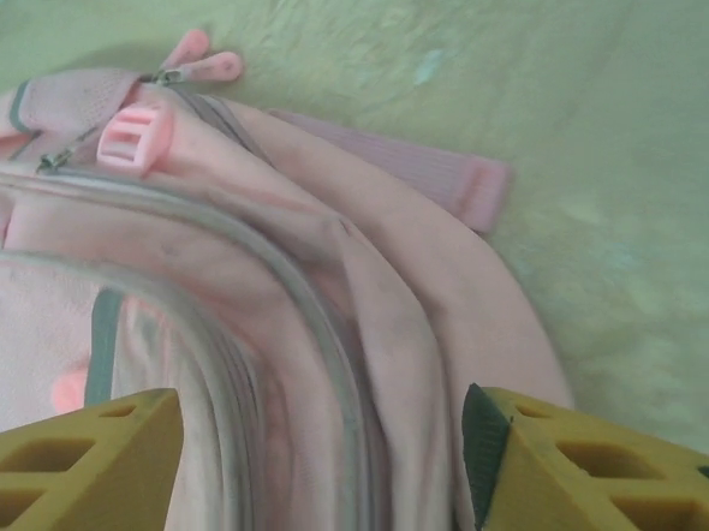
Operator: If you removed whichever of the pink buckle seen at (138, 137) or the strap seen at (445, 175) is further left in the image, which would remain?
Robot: the strap
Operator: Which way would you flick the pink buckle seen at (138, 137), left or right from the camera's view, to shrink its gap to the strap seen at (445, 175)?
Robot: right
